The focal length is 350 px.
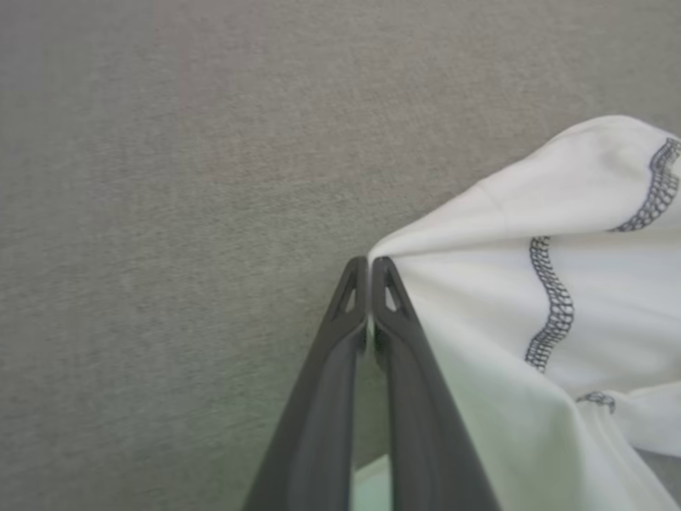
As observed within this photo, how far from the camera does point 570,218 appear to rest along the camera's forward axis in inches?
4.97

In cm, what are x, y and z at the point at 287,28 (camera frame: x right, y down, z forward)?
(-2.8, -11.9, 17.6)

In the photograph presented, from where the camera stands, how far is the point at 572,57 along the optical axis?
168 millimetres

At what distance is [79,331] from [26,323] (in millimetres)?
22

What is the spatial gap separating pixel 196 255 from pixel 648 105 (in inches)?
8.82

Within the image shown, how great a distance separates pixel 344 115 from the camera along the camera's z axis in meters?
0.157

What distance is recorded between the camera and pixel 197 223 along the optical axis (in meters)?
0.142

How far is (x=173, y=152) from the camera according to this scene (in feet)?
0.500

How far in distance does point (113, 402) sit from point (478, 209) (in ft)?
0.490

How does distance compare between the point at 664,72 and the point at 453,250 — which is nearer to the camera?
the point at 453,250

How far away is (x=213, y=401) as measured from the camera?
124mm

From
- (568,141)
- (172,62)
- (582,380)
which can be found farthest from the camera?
(172,62)

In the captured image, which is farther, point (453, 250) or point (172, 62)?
point (172, 62)

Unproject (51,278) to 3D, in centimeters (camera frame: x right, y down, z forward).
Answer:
(-11.3, 0.9, 13.7)

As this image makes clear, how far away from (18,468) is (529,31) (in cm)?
29.3

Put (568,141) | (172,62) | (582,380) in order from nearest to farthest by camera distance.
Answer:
(582,380)
(568,141)
(172,62)

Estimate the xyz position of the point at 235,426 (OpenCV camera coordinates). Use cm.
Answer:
(-3.6, 5.9, 12.2)

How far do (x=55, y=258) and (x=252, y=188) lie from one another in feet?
0.269

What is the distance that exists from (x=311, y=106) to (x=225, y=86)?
0.043 m

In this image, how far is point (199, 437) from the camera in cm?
12.1

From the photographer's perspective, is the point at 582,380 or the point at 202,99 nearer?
the point at 582,380

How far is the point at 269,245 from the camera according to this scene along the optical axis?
5.46 inches

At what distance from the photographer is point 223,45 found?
17.3 cm
